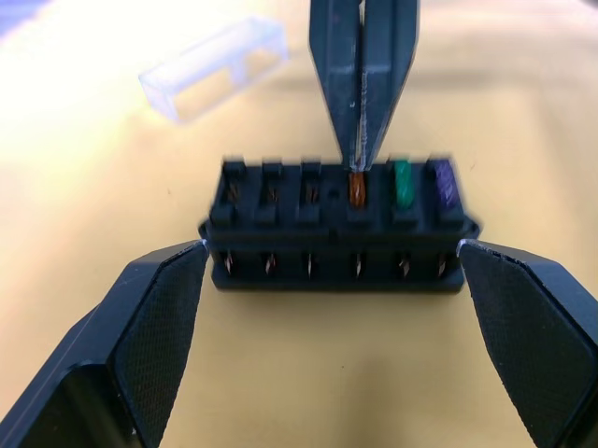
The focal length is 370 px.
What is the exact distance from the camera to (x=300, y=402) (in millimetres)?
115

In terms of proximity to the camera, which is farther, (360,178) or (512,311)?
(360,178)

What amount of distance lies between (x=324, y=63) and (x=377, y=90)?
1.8 cm

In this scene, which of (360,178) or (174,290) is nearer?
(174,290)

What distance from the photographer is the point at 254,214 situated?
12.6 cm

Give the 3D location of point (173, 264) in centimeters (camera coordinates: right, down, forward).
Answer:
(-2.7, 0.9, 7.9)

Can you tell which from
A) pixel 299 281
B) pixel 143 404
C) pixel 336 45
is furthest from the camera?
pixel 299 281

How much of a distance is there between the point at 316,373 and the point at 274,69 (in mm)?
195

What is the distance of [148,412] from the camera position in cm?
6.5

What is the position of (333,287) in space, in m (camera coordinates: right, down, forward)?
(0.013, 0.024, 0.135)

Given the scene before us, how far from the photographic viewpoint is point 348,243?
124 millimetres

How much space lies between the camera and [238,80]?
8.99 inches

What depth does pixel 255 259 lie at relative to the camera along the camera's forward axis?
5.30 inches

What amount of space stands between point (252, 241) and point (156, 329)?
6.2 centimetres

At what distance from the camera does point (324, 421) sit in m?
0.11

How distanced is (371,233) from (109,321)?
0.270 ft

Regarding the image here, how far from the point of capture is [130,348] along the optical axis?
61mm

